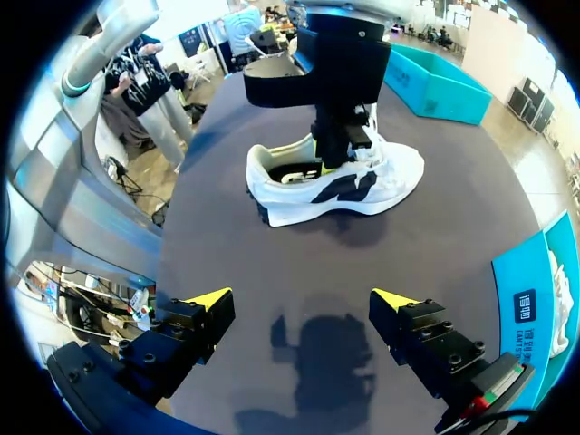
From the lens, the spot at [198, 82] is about 114.3 inches away.
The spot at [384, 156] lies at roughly 9.4 inches from the camera.
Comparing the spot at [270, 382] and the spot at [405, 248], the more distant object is the spot at [405, 248].
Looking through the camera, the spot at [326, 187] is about 9.4 inches away.
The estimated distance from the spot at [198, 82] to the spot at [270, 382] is 191.3 inches.
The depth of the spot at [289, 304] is 9.8 inches.
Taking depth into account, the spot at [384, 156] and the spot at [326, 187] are 3.8 inches apart.
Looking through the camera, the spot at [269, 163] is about 10.2 inches away.
